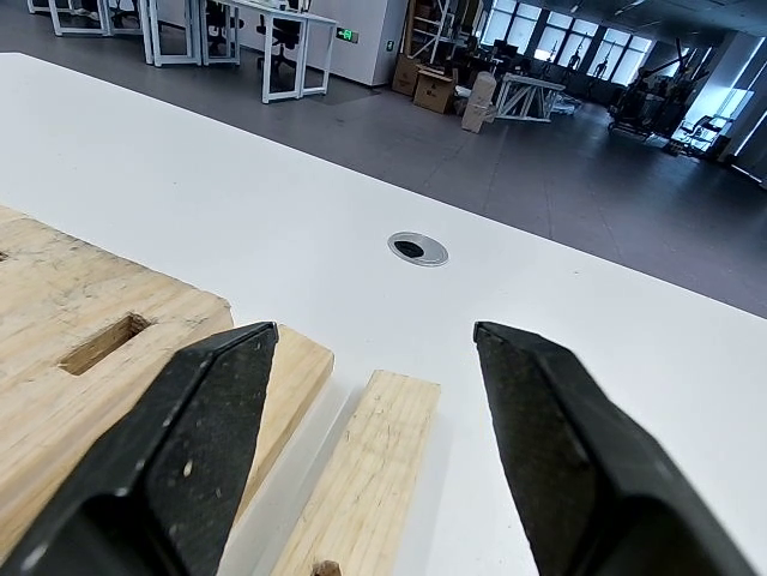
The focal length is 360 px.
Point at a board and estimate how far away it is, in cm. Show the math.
Location: (350, 525)
Edges: (326, 465), (408, 506)
Apparent size = sqrt((408 - 326)**2 + (506 - 465)**2) = 92 px
True size ~ 3.5 cm
Distance = focal length * true size / apparent size = 360 * 3.5 / 92 = 13.7 cm
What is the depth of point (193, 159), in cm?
38.5
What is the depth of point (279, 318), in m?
0.239
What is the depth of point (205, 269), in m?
0.261
